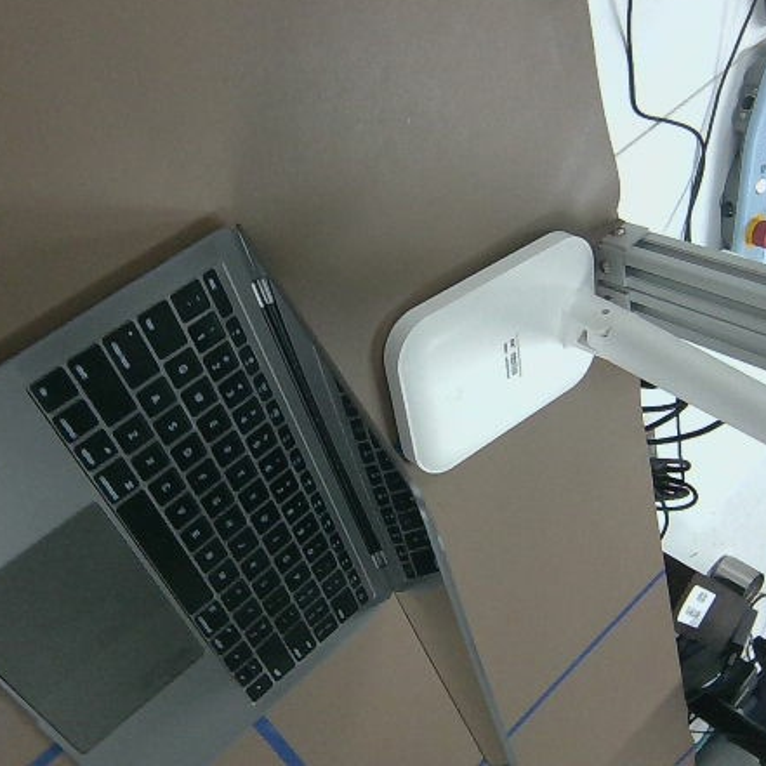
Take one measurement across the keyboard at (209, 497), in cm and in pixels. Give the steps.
True size: about 10.4 cm
Endpoints: (137, 546), (297, 439)
Size in pixels = sqrt((297 - 137)^2 + (546 - 439)^2) = 192 px
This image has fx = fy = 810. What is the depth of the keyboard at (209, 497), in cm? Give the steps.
Depth = focal length * true size / size in pixels = 810 * 10.4 / 192 = 43.9 cm
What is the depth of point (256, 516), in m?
0.460
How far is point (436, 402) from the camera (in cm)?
50.7
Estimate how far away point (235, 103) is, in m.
0.373
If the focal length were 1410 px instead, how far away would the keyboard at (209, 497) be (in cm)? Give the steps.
Depth = focal length * true size / size in pixels = 1410 * 10.4 / 192 = 76.4 cm
